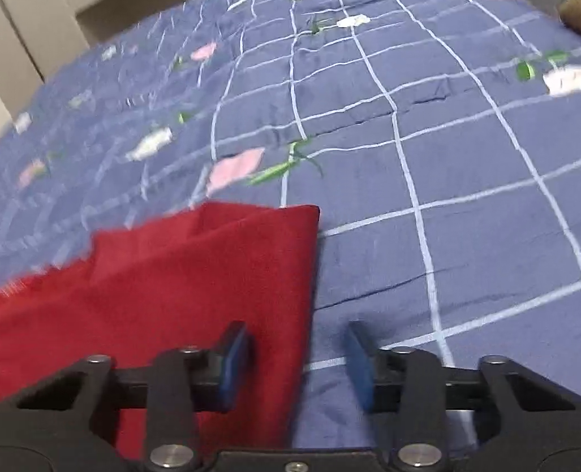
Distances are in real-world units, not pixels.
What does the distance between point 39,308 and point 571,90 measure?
14.50 inches

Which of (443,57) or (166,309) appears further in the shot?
(443,57)

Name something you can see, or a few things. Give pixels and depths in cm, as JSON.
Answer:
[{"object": "red garment", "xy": [156, 295], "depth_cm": 18.7}]

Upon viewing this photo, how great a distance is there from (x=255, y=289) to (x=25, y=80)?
75.41 inches

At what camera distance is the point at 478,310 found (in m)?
0.15

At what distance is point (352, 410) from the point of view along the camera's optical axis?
0.471 ft

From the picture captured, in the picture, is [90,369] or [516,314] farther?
[516,314]

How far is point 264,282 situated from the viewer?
173 millimetres

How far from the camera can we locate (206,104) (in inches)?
15.63

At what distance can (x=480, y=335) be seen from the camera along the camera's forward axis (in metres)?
0.15

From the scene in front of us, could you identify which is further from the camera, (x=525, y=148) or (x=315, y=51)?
(x=315, y=51)

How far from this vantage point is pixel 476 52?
299mm

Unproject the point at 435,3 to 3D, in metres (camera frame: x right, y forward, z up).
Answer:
(0.160, 0.399, 0.257)

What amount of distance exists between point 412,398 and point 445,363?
79 millimetres

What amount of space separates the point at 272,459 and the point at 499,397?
0.149ft

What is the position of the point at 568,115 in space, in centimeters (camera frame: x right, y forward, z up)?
(17.0, 21.2, 7.4)

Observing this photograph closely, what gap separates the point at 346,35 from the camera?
0.41 m

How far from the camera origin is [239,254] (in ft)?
0.60
